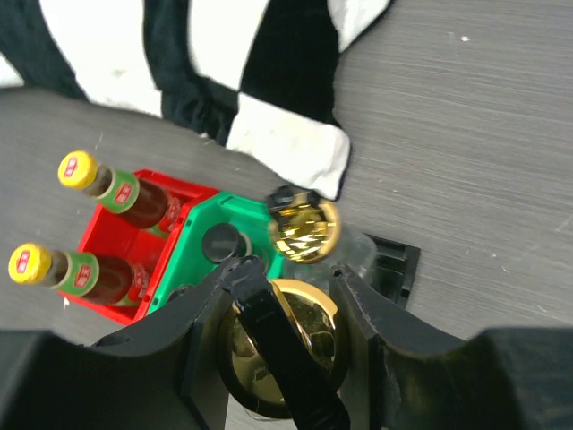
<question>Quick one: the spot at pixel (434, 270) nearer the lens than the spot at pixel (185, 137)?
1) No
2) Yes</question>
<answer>2</answer>
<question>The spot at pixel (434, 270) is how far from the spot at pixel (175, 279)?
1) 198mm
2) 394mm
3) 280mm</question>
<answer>3</answer>
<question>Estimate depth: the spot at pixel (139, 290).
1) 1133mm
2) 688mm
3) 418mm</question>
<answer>3</answer>
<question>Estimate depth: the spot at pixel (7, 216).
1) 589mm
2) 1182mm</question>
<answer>1</answer>
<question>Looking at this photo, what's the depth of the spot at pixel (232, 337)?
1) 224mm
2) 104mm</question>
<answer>2</answer>
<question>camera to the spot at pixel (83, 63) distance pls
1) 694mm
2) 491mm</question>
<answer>2</answer>
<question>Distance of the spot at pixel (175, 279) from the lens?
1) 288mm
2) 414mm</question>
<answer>2</answer>
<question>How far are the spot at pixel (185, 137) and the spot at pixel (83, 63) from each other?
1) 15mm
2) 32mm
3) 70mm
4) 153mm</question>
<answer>4</answer>
